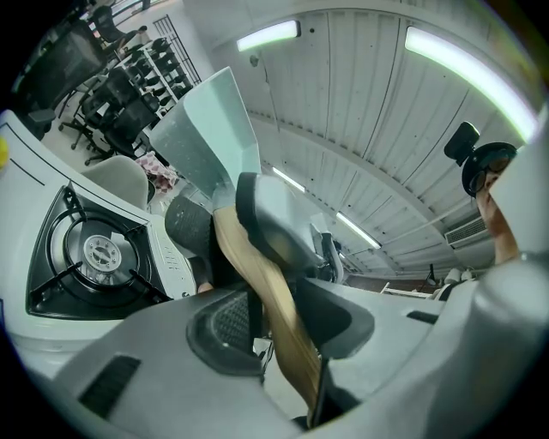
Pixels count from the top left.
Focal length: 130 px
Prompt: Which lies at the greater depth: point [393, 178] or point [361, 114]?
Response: Point [393, 178]

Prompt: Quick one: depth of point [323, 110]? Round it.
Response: Around 1.5 meters

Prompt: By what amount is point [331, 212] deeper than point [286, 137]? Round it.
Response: Around 0.9 meters

